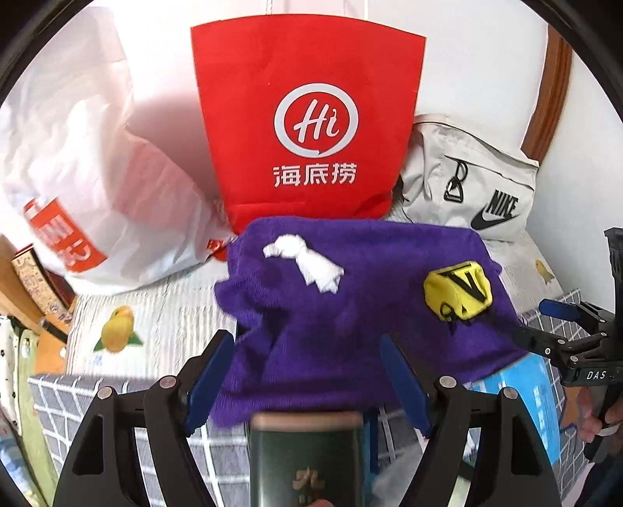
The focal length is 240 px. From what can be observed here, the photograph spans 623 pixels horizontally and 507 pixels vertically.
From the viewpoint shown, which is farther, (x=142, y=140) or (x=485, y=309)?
(x=485, y=309)

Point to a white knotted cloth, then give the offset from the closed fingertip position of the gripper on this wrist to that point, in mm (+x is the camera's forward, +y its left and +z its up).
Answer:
(308, 261), offset (130, -1, 45)

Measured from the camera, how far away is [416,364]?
81mm

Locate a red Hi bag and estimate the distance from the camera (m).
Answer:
(308, 121), 0.204 m

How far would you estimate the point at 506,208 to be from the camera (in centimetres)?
28.7

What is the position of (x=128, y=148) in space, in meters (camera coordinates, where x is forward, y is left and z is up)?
(0.143, 0.154, 0.106)

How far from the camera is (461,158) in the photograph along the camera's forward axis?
0.259m

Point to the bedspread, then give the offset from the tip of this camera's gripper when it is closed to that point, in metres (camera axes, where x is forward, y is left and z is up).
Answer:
[156,312], offset (0.112, 0.181, -0.015)

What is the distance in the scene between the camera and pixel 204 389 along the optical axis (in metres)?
0.074

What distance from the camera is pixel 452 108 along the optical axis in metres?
0.310

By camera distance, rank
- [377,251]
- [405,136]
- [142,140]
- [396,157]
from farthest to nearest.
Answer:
[377,251] > [396,157] > [405,136] > [142,140]

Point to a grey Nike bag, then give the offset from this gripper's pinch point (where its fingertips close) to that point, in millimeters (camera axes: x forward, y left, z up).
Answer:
[467,191], offset (148, -234, 151)

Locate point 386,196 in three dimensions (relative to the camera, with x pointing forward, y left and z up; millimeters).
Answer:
(299, -106, 101)

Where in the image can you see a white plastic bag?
[90,176]

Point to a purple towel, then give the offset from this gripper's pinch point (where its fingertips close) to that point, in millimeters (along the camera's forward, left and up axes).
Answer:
[351, 312], offset (108, -44, -7)

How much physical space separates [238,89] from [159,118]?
0.179 m

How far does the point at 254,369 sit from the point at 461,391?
0.165 m

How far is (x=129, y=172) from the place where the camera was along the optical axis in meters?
0.151

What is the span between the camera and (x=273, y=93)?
0.175 meters

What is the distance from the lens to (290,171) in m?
0.249

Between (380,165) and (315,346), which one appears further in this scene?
(380,165)

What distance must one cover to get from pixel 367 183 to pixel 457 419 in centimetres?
27.3

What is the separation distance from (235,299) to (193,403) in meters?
0.149
